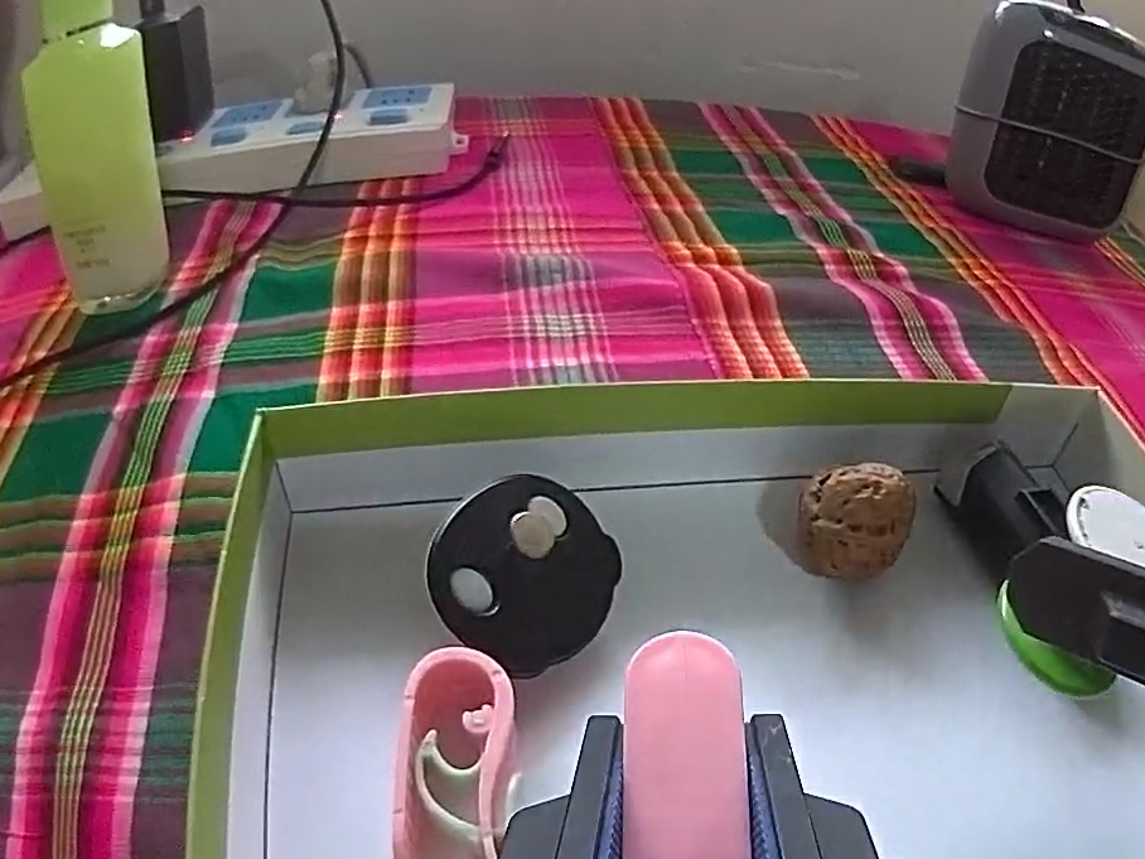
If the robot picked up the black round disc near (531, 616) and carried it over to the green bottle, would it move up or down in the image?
up
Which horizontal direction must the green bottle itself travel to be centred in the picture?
right
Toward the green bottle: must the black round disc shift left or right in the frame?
left
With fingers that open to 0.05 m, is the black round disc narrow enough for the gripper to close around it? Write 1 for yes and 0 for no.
1
